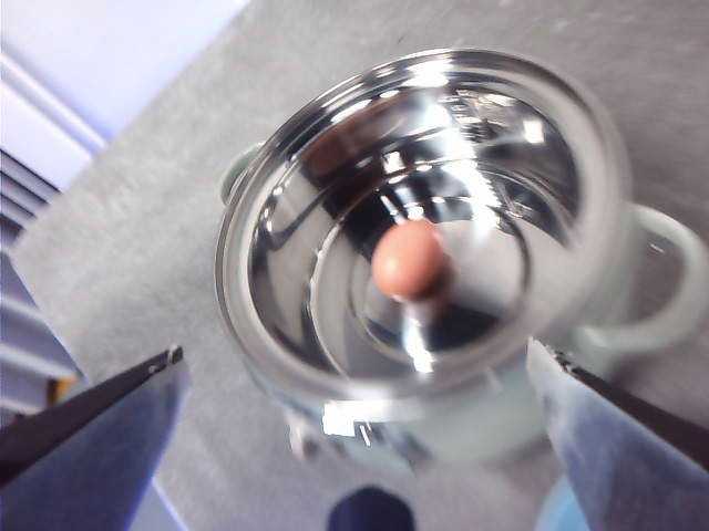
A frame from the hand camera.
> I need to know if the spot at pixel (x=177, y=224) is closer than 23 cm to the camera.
nope
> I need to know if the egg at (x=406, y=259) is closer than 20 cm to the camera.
nope
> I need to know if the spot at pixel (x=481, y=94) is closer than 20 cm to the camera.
nope
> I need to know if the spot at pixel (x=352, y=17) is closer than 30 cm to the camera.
nope
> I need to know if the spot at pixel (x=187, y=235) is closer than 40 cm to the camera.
nope
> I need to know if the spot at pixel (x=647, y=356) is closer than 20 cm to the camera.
nope
